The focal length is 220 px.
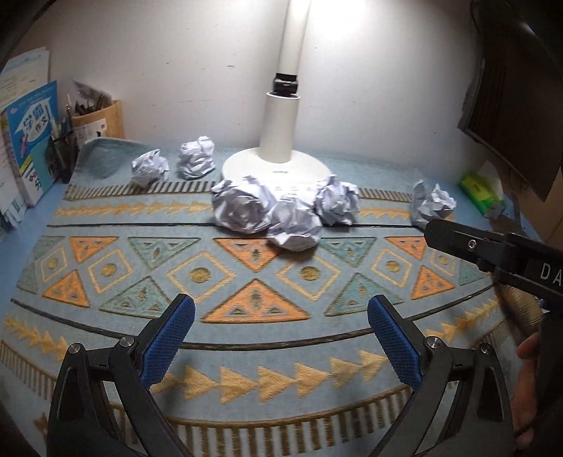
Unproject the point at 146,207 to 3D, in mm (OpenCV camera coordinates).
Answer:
(-164, -34, 230)

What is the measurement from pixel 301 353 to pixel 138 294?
0.14 m

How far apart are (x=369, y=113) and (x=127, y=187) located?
1.376ft

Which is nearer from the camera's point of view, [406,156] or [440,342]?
[440,342]

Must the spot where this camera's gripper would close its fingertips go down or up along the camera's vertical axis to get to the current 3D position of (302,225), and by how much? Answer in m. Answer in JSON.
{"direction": "up", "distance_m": 0.044}

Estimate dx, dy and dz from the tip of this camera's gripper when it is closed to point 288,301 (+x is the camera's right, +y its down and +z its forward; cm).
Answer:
(0.8, 2.1, 4.3)

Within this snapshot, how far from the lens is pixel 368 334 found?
15.7cm

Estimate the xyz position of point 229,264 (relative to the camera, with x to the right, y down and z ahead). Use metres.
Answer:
(-0.045, 0.028, 0.192)

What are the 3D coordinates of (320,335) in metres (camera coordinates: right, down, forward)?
(0.032, 0.079, 0.155)

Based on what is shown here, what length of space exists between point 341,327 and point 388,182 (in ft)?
0.98

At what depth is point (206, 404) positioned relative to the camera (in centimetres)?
10.6

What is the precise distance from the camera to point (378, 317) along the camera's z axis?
0.312ft

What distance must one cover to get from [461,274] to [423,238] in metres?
0.08

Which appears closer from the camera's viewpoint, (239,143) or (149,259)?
(149,259)

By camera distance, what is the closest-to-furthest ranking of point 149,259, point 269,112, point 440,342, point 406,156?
point 440,342
point 149,259
point 269,112
point 406,156

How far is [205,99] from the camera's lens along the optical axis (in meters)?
0.29

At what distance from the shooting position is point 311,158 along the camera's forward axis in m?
0.33

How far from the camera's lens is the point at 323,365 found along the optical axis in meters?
0.14

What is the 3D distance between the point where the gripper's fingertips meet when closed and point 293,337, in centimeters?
5.0

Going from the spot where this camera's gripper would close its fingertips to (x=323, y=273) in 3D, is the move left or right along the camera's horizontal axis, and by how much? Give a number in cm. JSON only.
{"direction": "right", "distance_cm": 4.2}

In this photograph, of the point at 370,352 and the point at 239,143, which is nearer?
the point at 370,352

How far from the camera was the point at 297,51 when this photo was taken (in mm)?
198

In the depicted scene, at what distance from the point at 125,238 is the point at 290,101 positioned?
257mm

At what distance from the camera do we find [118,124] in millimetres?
244

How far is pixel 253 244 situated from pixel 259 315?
0.246 feet

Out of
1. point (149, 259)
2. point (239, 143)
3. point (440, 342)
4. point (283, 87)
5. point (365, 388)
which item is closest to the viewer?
point (440, 342)

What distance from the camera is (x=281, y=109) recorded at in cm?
24.8
